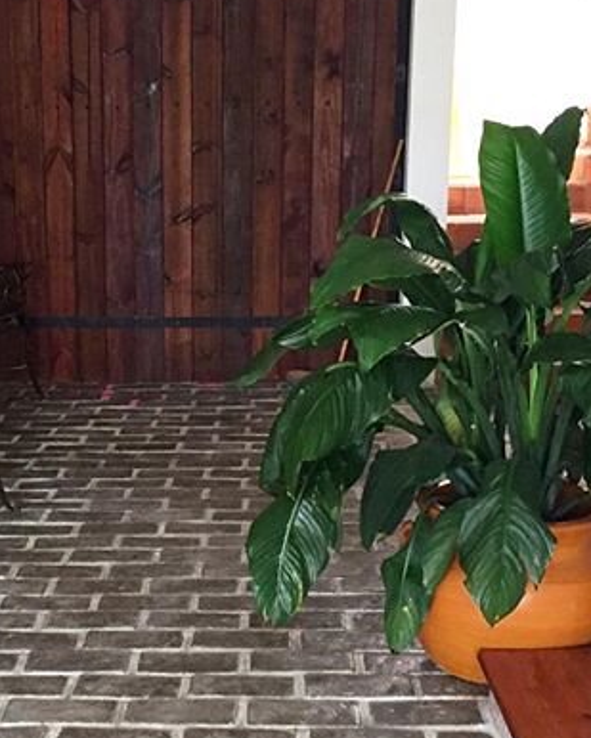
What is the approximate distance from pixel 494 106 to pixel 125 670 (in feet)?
17.4

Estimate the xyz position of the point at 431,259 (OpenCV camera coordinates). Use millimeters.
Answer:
(312, -253, 3118)

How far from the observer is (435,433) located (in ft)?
10.4

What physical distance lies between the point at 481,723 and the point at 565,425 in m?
0.69

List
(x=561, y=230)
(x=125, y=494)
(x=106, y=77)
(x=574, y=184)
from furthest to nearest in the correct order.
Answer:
1. (x=574, y=184)
2. (x=106, y=77)
3. (x=125, y=494)
4. (x=561, y=230)

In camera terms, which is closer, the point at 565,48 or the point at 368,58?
the point at 368,58

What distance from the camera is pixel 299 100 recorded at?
19.8 ft

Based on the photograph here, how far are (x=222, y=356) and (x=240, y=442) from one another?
1112 millimetres

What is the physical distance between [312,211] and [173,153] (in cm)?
69

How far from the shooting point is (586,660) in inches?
115

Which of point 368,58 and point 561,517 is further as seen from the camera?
point 368,58

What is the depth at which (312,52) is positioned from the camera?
6001 mm

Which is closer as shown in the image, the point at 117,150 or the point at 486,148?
the point at 486,148

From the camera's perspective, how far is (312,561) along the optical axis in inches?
115

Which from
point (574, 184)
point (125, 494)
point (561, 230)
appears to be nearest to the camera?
point (561, 230)

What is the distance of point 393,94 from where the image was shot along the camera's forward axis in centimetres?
604

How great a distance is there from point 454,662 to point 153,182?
3.55m

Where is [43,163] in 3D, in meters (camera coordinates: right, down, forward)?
(-1.16, -0.94, 6.05)

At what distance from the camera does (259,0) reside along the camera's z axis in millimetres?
5962

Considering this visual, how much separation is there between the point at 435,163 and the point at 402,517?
311 cm

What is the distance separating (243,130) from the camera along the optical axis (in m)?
6.06

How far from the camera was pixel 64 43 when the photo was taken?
5963 millimetres

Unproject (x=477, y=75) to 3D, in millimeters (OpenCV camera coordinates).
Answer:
(1012, -1643, 7656)
